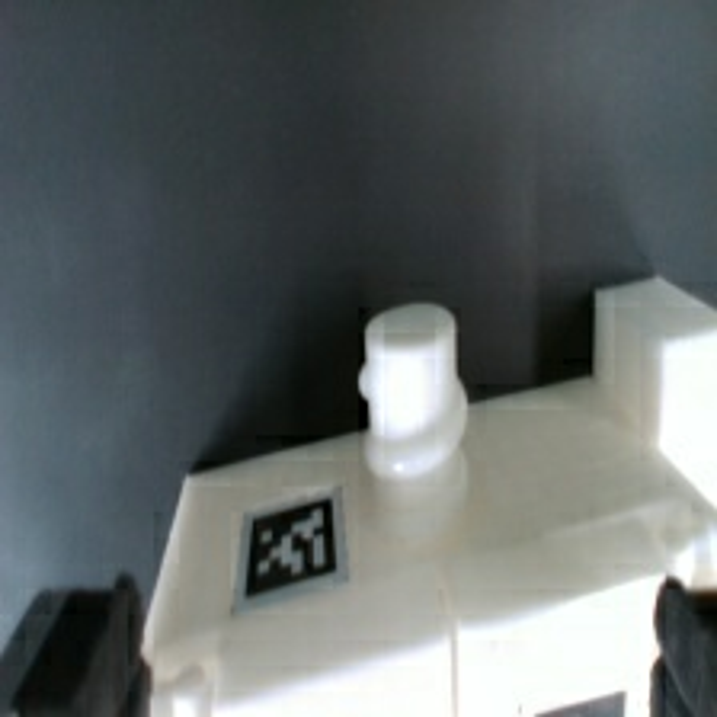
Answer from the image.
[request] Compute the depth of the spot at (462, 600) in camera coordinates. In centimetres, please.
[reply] About 9.9 centimetres
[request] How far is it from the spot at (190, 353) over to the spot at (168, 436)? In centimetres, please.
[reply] About 1.5 centimetres
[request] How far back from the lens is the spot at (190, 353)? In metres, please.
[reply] About 0.138 metres
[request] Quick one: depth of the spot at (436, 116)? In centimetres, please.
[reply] About 13.6 centimetres
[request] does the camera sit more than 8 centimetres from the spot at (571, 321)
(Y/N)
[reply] Y
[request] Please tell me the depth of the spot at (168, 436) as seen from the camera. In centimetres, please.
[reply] About 14.1 centimetres
